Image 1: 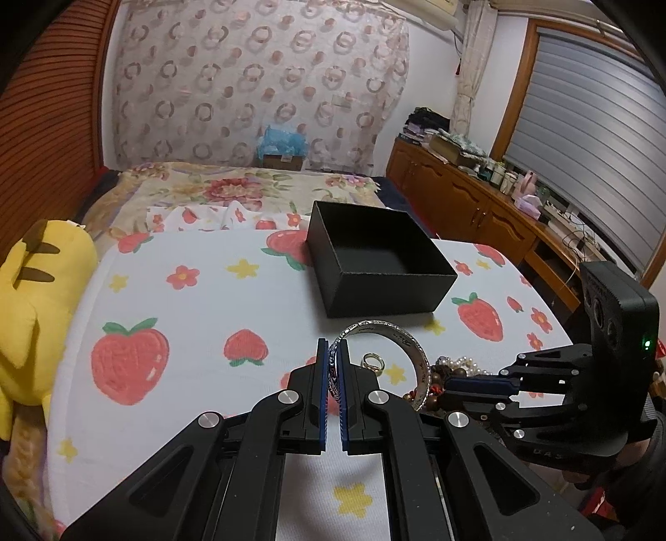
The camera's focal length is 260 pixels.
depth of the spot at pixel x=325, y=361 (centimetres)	10
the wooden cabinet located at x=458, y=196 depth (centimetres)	149
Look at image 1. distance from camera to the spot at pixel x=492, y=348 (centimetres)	25
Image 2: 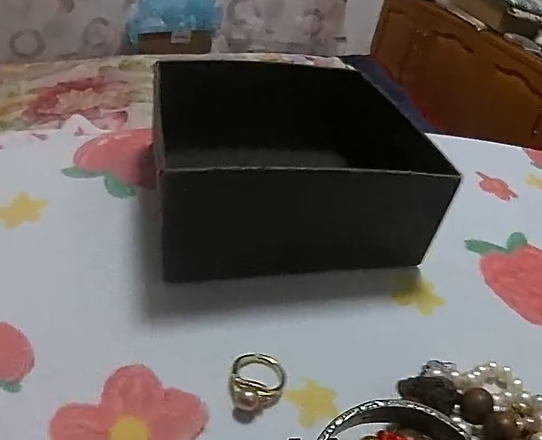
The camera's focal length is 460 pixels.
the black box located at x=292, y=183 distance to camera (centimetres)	17
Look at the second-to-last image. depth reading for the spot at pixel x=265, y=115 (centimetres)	160
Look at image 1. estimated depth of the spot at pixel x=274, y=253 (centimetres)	29
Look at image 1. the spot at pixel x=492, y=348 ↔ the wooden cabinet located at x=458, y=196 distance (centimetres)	154
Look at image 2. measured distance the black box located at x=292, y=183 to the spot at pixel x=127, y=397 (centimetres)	10
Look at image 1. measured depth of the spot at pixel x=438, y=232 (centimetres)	170
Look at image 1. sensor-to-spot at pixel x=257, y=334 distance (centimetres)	21
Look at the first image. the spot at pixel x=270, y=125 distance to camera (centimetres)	168
